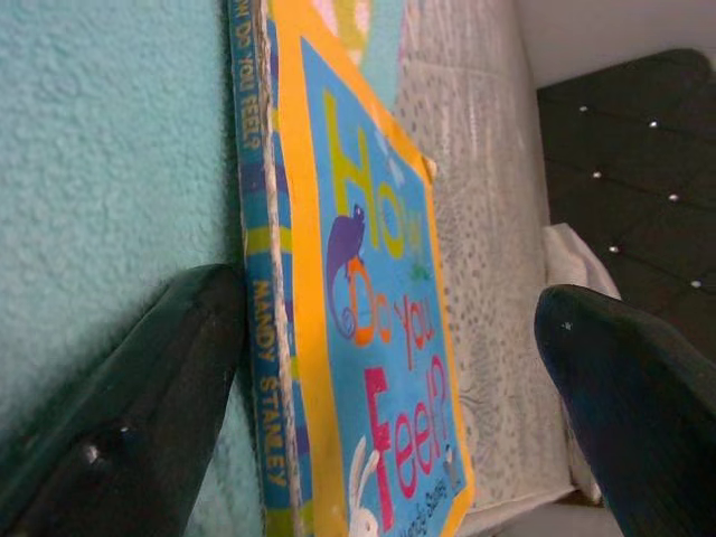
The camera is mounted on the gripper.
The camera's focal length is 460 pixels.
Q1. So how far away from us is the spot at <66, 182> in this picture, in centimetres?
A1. 7.3 cm.

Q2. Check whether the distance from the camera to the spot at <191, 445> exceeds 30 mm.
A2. Yes.

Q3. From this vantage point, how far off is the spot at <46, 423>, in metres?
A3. 0.067 m.

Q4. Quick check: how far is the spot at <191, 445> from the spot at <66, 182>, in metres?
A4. 0.047 m.

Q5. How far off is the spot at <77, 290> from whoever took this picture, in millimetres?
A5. 73 mm.

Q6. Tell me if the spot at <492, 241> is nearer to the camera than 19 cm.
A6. No.

